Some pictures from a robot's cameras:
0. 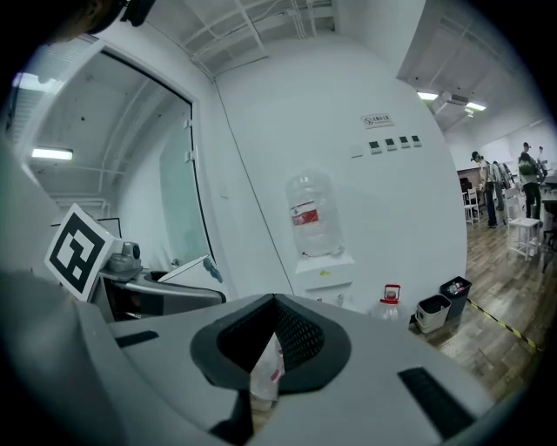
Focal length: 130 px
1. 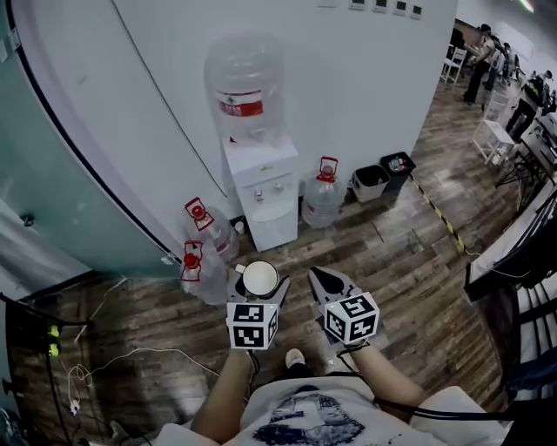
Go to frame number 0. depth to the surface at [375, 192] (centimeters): 73.3
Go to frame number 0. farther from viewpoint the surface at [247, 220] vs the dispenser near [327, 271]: surface at [247, 220]
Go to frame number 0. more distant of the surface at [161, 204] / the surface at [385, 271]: surface at [161, 204]
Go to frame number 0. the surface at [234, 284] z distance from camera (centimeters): 80.3
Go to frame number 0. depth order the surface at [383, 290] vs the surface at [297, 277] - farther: surface at [383, 290]
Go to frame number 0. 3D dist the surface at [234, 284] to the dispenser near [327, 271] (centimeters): 59.3
